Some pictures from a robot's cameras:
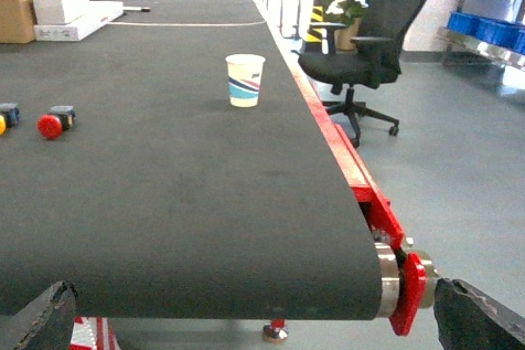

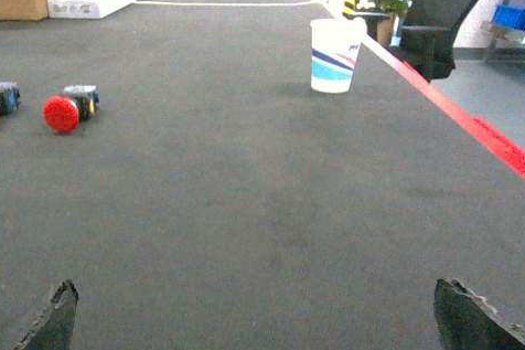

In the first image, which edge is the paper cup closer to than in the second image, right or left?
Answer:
left
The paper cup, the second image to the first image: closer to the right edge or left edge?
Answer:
left edge
